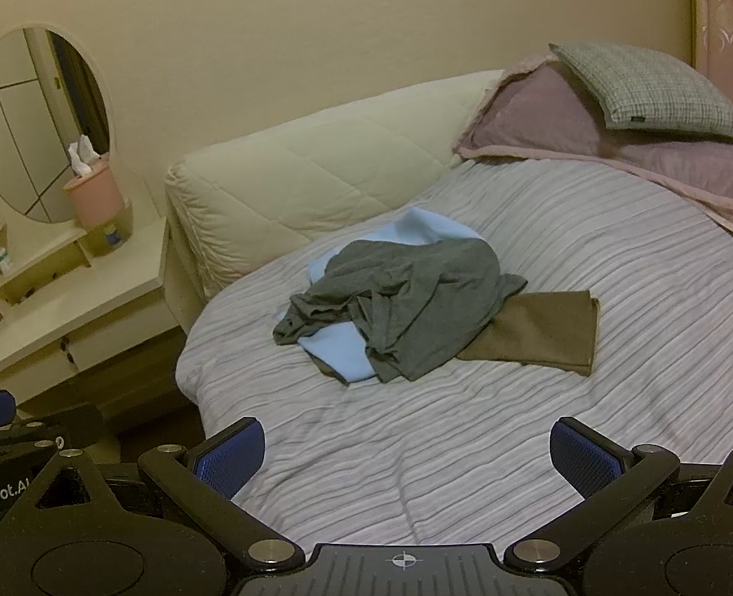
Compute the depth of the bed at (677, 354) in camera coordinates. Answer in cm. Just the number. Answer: 52.8
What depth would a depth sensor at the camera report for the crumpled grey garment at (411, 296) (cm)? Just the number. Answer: 68.9
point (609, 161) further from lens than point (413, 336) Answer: yes
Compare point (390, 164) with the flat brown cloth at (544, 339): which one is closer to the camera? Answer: flat brown cloth at (544, 339)
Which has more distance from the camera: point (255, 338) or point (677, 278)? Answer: point (255, 338)
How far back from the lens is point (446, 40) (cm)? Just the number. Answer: 113.4
